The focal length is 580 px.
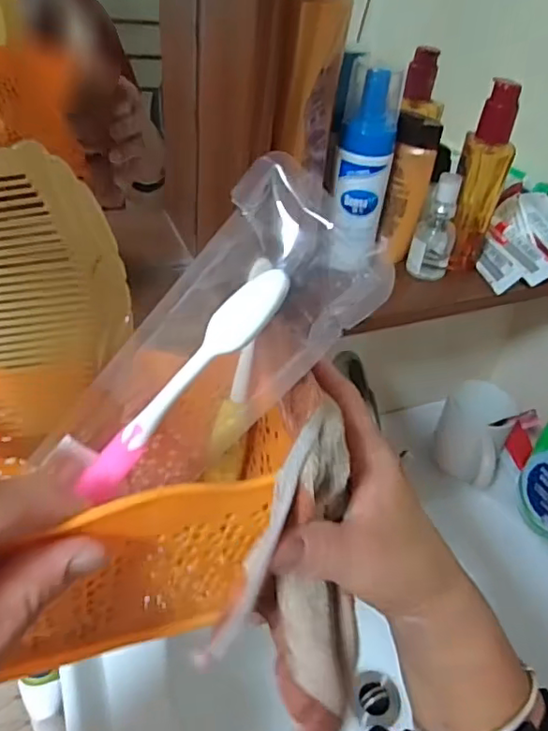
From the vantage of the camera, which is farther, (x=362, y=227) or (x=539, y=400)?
(x=539, y=400)

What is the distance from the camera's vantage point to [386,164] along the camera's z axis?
17.62 inches

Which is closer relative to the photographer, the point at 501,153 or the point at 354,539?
the point at 354,539

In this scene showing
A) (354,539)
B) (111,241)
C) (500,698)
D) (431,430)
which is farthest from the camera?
(431,430)

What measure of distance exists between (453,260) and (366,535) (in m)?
0.34

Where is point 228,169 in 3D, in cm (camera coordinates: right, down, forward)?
(-2.9, -12.5, 36.8)

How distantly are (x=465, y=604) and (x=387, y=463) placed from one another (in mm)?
75

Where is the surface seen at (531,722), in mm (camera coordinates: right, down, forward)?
(121, 167, 271)

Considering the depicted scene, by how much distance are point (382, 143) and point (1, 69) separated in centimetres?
37.5

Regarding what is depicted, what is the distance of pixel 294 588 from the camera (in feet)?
0.80

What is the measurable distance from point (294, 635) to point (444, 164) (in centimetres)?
39.2

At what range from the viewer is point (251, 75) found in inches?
12.38

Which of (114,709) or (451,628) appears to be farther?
(114,709)

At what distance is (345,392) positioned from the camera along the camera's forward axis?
0.27 metres

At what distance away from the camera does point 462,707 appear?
0.882 ft

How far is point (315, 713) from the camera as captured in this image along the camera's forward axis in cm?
24.8

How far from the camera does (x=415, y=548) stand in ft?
0.85

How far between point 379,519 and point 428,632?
0.06m

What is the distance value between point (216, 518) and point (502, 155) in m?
0.38

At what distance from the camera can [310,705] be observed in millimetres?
246

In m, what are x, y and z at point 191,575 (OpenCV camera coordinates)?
(-0.034, 0.086, 0.238)

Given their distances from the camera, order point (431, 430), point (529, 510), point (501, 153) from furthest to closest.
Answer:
point (431, 430)
point (529, 510)
point (501, 153)

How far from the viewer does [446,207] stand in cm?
47.0
